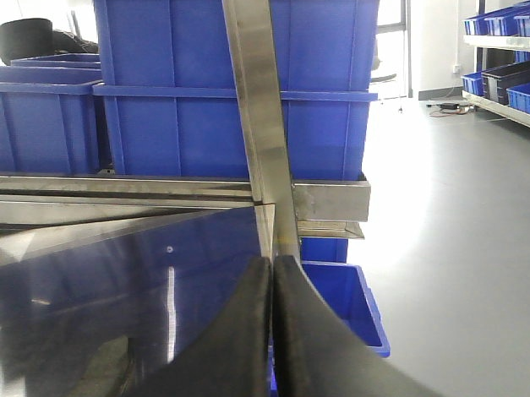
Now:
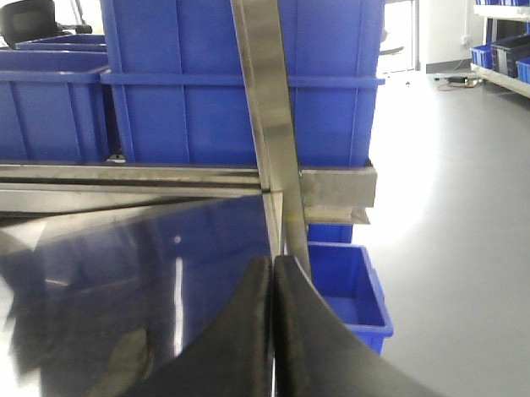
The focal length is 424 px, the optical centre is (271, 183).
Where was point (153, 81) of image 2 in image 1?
[146, 93]
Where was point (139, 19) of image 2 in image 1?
[133, 31]
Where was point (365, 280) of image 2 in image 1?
[360, 301]
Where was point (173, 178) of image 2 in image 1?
[164, 191]
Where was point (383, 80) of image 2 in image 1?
[376, 95]
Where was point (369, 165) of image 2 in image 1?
[363, 179]
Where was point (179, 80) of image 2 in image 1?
[172, 93]
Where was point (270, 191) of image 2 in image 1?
[262, 203]
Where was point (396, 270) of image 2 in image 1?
[391, 293]
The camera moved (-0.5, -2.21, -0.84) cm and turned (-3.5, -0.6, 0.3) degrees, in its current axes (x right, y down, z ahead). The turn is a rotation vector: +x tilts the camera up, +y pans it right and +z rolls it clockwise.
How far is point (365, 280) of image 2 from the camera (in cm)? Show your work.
In image 1: (360, 301)
Lens distortion: small
With the camera's turn undone = (360, 301) rotated by (3.5, 0.6, -0.3) degrees = (364, 273)
Disparity in y = 273 - 280 = -7 px, too small to triangulate
Depth by eye ≈ 123.7 cm
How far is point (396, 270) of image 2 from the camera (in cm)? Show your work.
In image 1: (391, 293)
Lens distortion: small
With the camera's turn undone = (391, 293) rotated by (3.5, 0.6, -0.3) degrees = (395, 265)
Disparity in y = 265 - 270 = -5 px, too small to triangulate
Depth by eye ≈ 175.8 cm
